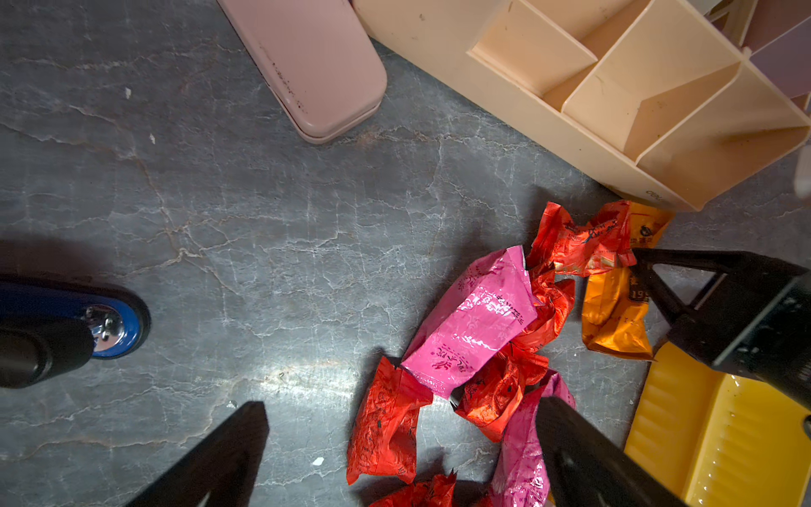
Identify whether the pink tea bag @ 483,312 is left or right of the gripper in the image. Right.
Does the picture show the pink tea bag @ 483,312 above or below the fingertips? Above.
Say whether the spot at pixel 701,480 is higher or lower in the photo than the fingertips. Lower.
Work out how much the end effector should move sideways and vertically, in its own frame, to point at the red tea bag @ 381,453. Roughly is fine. Left by 1 cm; down by 13 cm.
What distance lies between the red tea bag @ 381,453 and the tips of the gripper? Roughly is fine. 14 cm.
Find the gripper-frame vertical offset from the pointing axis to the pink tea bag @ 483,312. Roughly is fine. Down by 4 cm.
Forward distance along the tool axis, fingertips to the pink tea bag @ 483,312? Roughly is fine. 10 cm.
